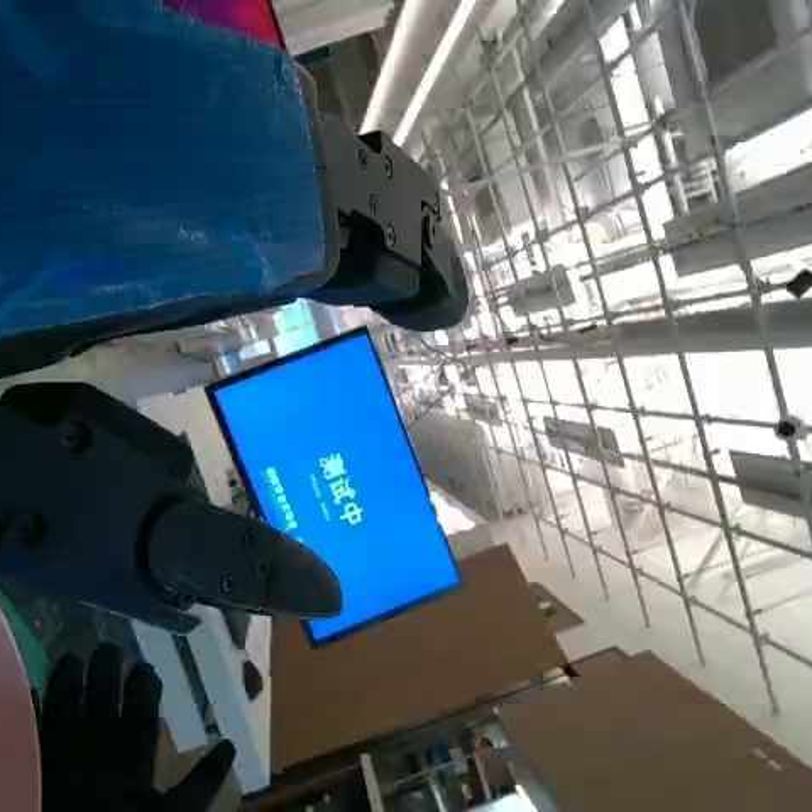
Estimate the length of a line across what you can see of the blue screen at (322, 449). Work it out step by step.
Real size ≈ 59.5 cm
Endpoints: (285, 358), (390, 614)
Size in pixels = sqrt((390 - 285)^2 + (614 - 358)^2) = 277 px
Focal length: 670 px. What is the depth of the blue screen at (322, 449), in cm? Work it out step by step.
Depth = focal length * real size / size in pixels = 670 * 59.5 / 277 = 143.9 cm
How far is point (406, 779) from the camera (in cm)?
349.7
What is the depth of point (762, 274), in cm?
286.6
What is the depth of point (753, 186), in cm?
273.3
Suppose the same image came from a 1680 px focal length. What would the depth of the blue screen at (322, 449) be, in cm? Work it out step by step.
Depth = focal length * real size / size in pixels = 1680 * 59.5 / 277 = 360.9 cm
